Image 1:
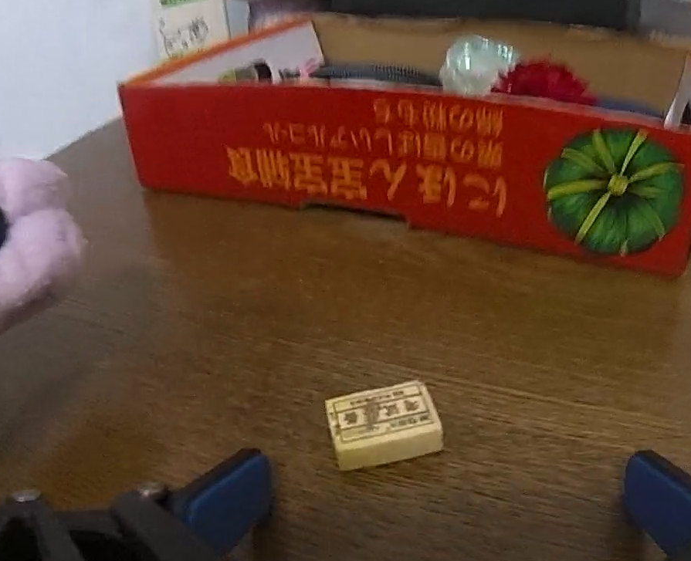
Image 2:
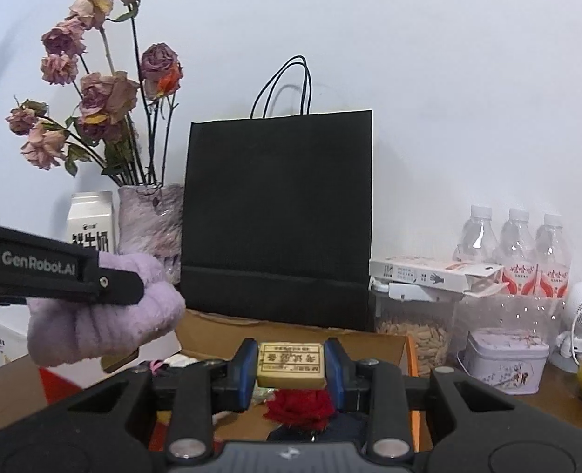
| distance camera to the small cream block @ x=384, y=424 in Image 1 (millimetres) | 159 |
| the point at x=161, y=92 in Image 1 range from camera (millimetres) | 302 |
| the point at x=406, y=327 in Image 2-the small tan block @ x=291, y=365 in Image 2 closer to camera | small tan block @ x=291, y=365 in Image 2 |
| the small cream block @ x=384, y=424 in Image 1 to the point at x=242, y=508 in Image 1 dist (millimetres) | 55 |
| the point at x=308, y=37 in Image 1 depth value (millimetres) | 476 |
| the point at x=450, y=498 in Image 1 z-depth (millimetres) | 149 |
